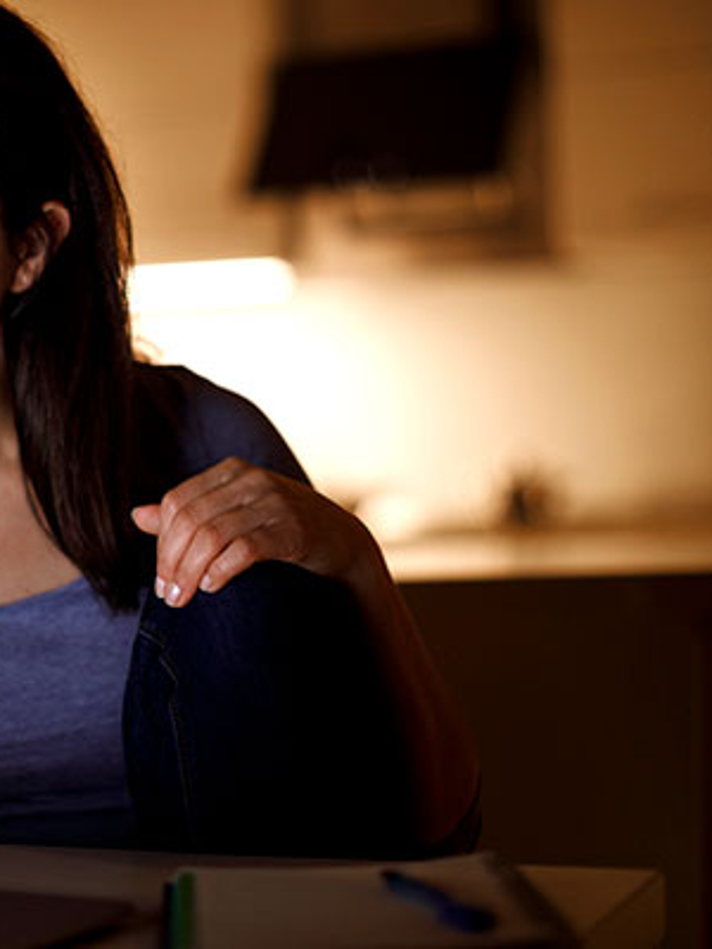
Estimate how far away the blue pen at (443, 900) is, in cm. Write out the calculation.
Edge pixels: (380, 875), (493, 930)
True size across the line of sight ≈ 5.2 cm
Apparent size = √((493 - 380)² + (930 - 875)²) = 126 px
Focal length ≈ 1530 px
Depth = focal length · true size / apparent size = 1530 · 5.2 / 126 = 63.1 cm
